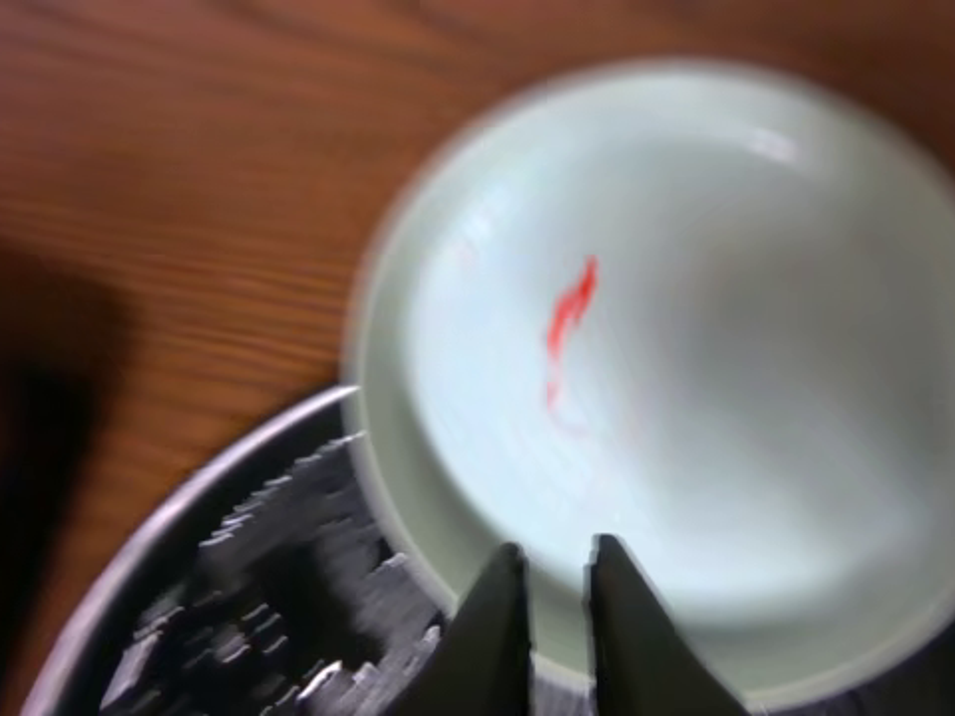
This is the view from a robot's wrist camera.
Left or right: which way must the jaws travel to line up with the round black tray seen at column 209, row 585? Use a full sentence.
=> With respect to the fingers, the round black tray seen at column 209, row 585 is located on the left.
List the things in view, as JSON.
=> ["pale round dish with a red mark", "dark round object with a shiny rim", "brown wooden surface", "dark gripper fingers"]
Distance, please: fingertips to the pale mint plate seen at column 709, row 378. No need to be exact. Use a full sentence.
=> The gap between the jaw tips and the pale mint plate seen at column 709, row 378 is about 12 centimeters.
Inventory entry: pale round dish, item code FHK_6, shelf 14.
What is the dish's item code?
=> FHK_6
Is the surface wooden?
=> Yes, it looks like brown wood.
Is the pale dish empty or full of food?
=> The pale dish is empty, with just a red mark on it.
